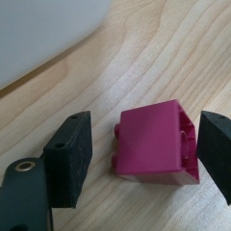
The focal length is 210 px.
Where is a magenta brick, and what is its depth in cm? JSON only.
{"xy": [156, 144], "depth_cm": 8.6}
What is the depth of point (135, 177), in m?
0.10
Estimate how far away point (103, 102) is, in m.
0.12
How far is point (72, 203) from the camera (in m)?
0.07
